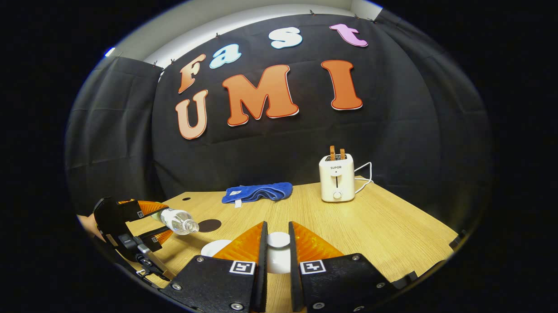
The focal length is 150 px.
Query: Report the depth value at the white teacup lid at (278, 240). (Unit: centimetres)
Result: Estimated at 11.1 cm.
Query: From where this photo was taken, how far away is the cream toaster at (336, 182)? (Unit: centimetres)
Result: Its depth is about 43.1 cm.
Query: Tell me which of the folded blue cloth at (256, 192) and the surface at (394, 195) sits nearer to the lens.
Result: That would be the surface at (394, 195).
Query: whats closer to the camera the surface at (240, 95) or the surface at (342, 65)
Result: The surface at (342, 65) is closer.
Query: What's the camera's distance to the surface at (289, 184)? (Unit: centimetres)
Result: Somewhere near 69.0 cm.
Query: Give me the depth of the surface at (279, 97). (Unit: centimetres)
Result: The surface at (279, 97) sits about 62.9 cm away.
